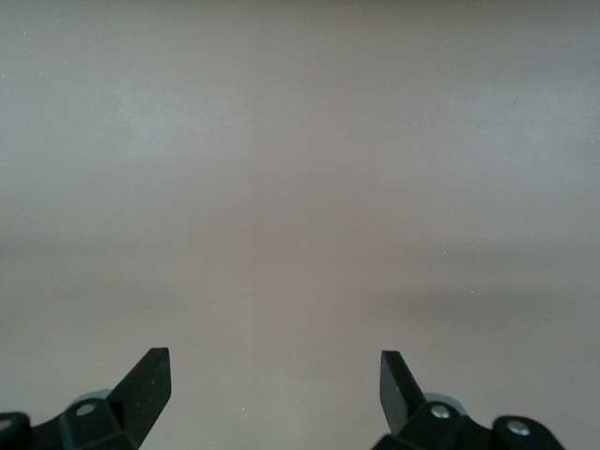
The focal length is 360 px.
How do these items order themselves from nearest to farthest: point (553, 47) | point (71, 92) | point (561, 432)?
point (553, 47)
point (71, 92)
point (561, 432)

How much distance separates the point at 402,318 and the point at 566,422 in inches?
12.78

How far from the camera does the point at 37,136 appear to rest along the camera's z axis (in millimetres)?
559

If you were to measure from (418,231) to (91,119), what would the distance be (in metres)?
0.531

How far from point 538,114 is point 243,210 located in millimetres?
459

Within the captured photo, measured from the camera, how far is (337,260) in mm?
568

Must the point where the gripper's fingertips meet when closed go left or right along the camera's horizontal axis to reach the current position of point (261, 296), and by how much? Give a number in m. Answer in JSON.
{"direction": "left", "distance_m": 0.055}

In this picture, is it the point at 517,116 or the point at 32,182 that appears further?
the point at 32,182

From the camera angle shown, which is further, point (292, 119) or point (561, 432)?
point (561, 432)

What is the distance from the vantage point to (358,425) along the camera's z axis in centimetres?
60.7

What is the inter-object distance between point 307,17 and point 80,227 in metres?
0.476

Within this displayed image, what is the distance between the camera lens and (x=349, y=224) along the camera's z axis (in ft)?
1.835

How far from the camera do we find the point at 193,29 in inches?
20.72

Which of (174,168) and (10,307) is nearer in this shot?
(174,168)

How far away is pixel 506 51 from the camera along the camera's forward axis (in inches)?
20.21

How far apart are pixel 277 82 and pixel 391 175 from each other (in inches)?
8.60

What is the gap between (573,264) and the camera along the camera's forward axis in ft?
1.815

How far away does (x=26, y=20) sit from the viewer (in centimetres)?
53.4

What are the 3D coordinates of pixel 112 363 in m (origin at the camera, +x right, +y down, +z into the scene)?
(-0.322, 0.232, 0.609)

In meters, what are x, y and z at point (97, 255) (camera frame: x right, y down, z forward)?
(-0.331, 0.047, 0.583)

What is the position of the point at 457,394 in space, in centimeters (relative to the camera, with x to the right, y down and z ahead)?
(25.4, 27.6, 59.2)

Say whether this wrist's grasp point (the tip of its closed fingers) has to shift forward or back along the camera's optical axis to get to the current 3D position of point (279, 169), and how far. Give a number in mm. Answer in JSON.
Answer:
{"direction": "forward", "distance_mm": 387}

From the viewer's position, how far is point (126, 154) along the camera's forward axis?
1.830 feet

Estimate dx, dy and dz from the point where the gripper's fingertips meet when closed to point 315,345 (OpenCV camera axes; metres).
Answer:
(0.032, 0.134, 0.426)

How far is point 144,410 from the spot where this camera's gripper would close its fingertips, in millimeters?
58

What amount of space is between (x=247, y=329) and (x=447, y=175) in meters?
0.396

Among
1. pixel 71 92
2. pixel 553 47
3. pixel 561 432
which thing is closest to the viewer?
pixel 553 47
